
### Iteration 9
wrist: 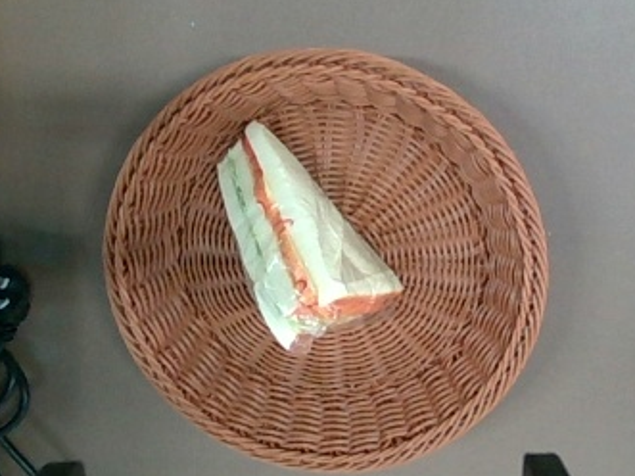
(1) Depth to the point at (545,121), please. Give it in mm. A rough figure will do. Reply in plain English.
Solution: That's 492 millimeters.
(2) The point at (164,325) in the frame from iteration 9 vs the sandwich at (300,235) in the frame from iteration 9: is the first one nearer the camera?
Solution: no
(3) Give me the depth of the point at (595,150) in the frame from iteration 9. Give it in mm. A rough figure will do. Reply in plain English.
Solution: Estimated at 492 millimeters.

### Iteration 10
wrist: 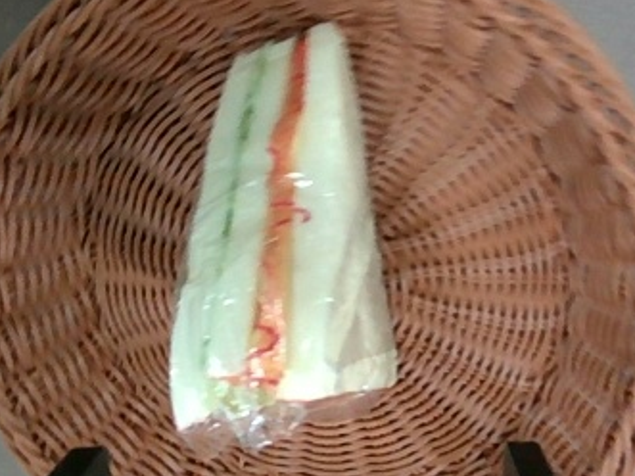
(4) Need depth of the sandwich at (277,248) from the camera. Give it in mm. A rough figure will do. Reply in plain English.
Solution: 233 millimeters, roughly.
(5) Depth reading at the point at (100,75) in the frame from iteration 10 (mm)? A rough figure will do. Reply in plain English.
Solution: Looks like 310 millimeters.
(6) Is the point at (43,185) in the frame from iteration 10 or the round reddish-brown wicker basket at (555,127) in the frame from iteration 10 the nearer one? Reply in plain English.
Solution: Closer: the round reddish-brown wicker basket at (555,127) in the frame from iteration 10

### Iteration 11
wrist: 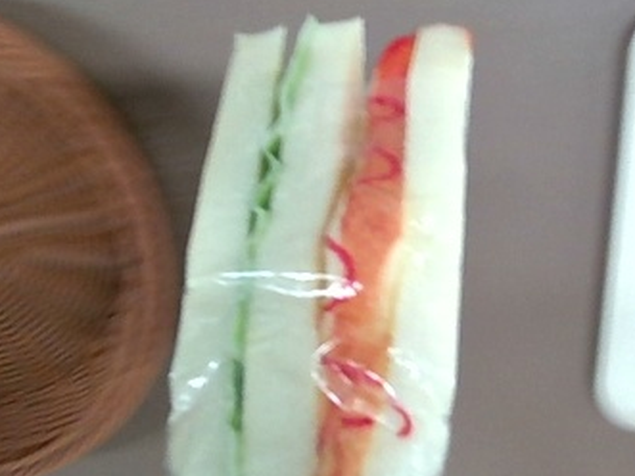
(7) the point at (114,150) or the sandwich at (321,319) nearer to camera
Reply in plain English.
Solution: The sandwich at (321,319) sits closer.
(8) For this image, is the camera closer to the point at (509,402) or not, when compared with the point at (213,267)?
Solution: no
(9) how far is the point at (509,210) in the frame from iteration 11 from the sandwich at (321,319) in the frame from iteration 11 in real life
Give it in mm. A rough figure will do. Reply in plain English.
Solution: 328 millimeters or so.
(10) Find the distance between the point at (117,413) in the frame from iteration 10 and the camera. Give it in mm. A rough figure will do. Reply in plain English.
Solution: About 362 millimeters from the camera.
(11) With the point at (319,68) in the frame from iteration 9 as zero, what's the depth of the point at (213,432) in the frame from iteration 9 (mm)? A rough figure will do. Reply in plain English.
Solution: That's about 91 millimeters.
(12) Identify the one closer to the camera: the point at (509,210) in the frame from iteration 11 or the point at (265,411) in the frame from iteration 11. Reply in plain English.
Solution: The point at (265,411) in the frame from iteration 11 is the nearer one.
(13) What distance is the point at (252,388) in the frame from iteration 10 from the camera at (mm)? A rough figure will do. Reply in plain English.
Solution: It's about 218 millimeters away.
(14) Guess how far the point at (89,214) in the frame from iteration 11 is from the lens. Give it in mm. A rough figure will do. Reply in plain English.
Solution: Depth: 455 millimeters.
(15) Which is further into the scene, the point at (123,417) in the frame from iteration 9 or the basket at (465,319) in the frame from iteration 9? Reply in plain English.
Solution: The point at (123,417) in the frame from iteration 9 is the more distant one.
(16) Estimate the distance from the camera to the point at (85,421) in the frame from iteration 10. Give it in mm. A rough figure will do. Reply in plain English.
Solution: Approximately 354 millimeters.
